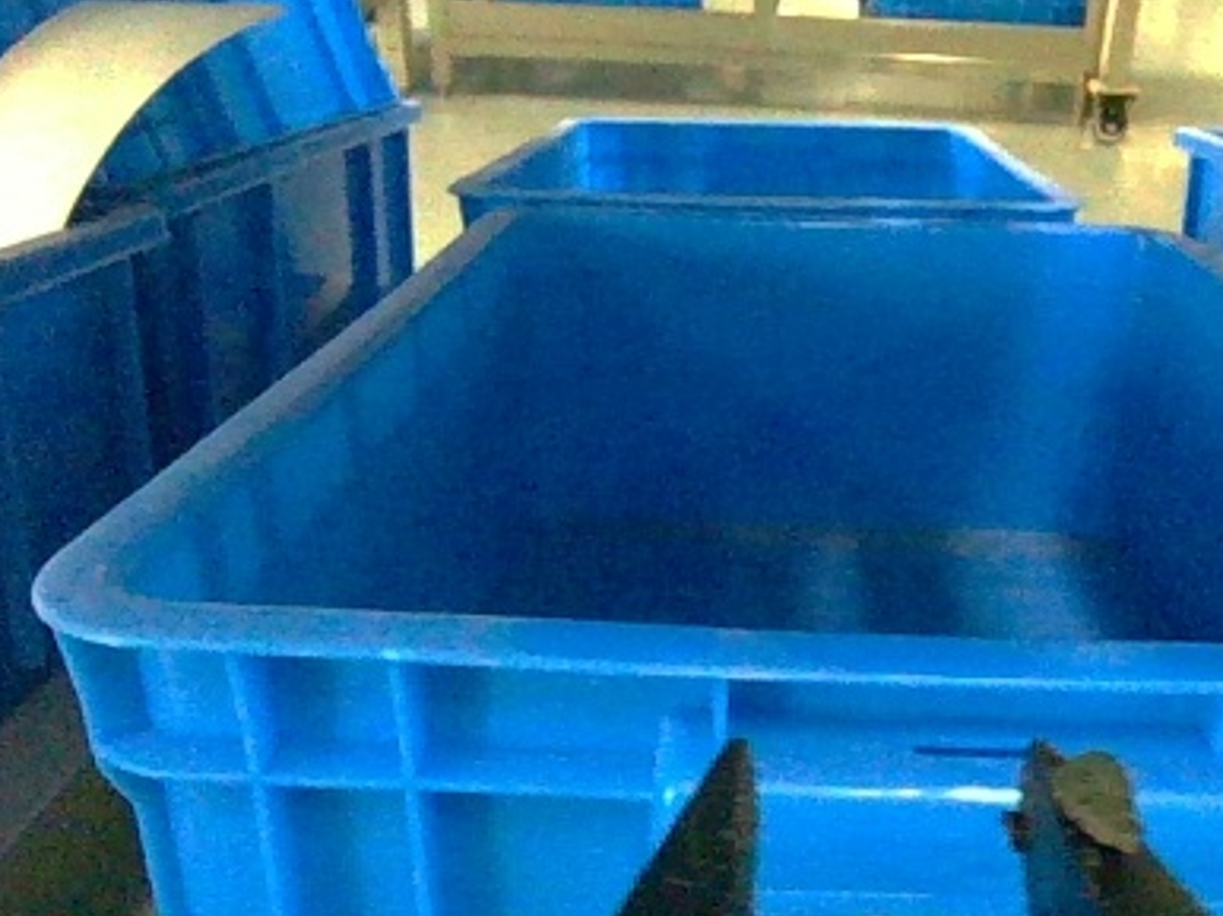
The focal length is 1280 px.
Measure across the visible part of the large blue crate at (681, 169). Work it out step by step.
Real span: about 32.7 cm
Opposite edges: (476, 171), (1031, 168)
Apparent span = sqrt((1031 - 476)^2 + (171 - 168)^2) = 555 px
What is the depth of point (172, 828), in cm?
22.2
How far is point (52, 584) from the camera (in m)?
0.210
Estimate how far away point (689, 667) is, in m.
0.197
